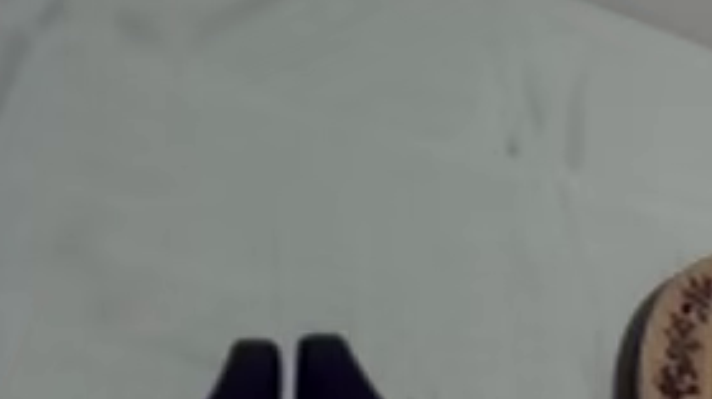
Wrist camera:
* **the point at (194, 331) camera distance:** 36cm
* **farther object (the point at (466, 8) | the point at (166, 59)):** the point at (466, 8)
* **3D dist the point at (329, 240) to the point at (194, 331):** 8cm
